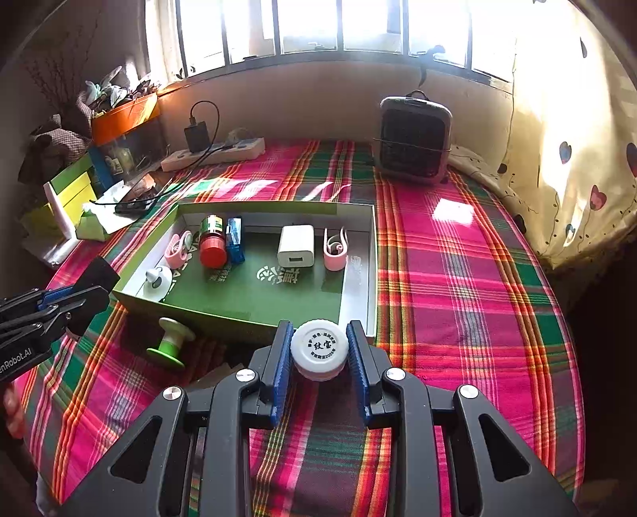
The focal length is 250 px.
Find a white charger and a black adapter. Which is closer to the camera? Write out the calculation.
White charger: at (295, 245), depth ≈ 22.0 cm
Black adapter: at (198, 138), depth ≈ 44.7 cm
Compare the depths: 22.0 < 44.7
Closer: white charger
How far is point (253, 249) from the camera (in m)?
0.250
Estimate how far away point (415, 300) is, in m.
0.198
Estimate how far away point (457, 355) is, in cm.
15.8
